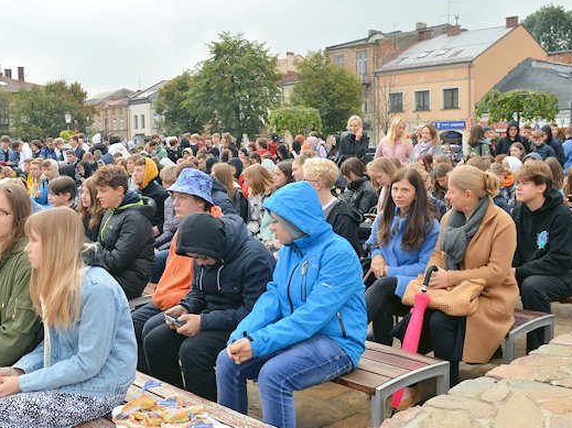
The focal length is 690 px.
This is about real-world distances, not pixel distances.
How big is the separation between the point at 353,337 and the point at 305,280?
410 mm

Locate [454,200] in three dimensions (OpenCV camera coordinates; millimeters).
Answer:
(1158, -91, 4754)

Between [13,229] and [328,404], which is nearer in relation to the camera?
[13,229]

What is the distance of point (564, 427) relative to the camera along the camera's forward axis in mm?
3237

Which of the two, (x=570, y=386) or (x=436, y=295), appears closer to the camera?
(x=570, y=386)

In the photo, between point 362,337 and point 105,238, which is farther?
point 105,238

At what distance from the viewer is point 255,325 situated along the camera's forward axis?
3926 millimetres

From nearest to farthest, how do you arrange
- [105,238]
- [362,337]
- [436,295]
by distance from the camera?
[362,337], [436,295], [105,238]

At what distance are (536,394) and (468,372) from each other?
1.66 m

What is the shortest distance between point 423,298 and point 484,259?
517 mm

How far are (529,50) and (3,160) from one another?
40.5 metres

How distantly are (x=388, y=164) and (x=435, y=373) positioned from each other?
9.25ft

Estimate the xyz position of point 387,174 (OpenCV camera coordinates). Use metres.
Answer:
(0.93, -0.37, 6.37)

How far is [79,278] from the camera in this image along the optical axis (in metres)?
3.25

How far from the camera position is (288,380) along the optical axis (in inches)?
140

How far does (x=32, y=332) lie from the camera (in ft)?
11.8

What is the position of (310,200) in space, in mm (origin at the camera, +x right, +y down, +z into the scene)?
(133, -73, 3799)

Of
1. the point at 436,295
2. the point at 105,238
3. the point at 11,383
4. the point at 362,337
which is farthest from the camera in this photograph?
the point at 105,238

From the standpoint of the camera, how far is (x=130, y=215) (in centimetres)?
537

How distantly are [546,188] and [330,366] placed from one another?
257 cm

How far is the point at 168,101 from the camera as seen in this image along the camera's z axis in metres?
61.5

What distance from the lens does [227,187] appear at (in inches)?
312

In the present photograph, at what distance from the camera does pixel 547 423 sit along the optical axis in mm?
3289
